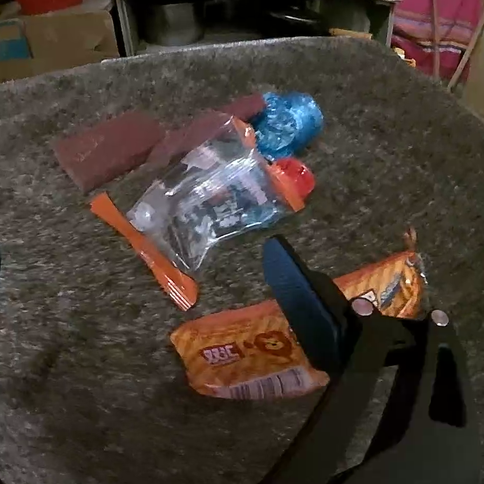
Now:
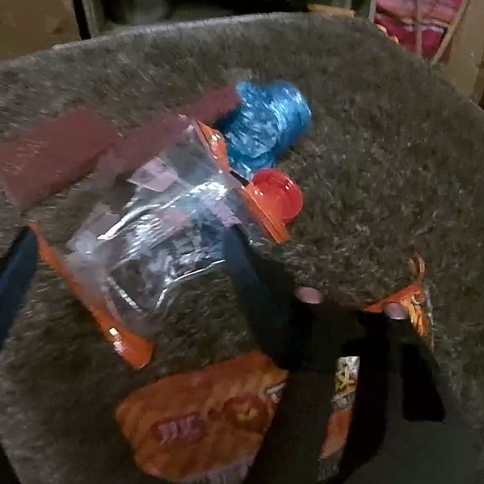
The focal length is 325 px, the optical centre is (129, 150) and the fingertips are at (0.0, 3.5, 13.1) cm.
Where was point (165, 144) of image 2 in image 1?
[208, 135]
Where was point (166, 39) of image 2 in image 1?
[202, 57]
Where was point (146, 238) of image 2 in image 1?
[194, 206]
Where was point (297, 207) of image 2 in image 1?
[310, 187]
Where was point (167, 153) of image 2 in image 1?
[209, 142]
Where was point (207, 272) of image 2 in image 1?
[240, 234]
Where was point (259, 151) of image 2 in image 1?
[280, 145]
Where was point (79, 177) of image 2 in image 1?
[133, 166]
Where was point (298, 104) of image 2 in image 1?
[312, 110]
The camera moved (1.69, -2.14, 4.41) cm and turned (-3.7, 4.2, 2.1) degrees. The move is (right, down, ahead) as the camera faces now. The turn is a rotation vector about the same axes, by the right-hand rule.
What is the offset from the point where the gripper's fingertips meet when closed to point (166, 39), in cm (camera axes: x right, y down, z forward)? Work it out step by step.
Same point in image 1: (202, 57)
Lens distortion: small
With the camera's turn undone = (202, 57) rotated by (3.7, -4.2, -2.1) degrees = (175, 33)
Disparity in x = 175 - 166 = 9 px, too small to triangulate
Depth: about 33.4 cm
Right of the camera: about 4.0 cm
Down from the camera: about -12.0 cm
From the fingertips = (right, down, depth) - fingertips = (4.0, -12.0, 33.4) - (0.0, 3.5, 13.1) = (4.0, -15.5, 20.3) cm
Between the fingers? no
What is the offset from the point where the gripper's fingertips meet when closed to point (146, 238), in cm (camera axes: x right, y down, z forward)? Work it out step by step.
Same point in image 1: (194, 206)
Lens distortion: small
With the camera's turn undone = (194, 206) rotated by (3.7, -4.2, -2.1) degrees = (171, 182)
Disparity in y = 182 - 238 = -56 px
Pixels from centre = 182 - 150 = 32 px
Depth = (focal length * move down - pixels from centre * move ahead) / disparity = (325 * (-2.14) - 32 * 4.41) / (-56) = (-695.5 - 141.12) / (-56) = -836.62 / (-56) = 14.9 cm
Right of the camera: about 0.8 cm
Down from the camera: about 4.2 cm
From the fingertips = (right, down, depth) - fingertips = (0.8, 4.2, 14.9) - (0.0, 3.5, 13.1) = (0.8, 0.7, 1.8) cm
Between the fingers? no
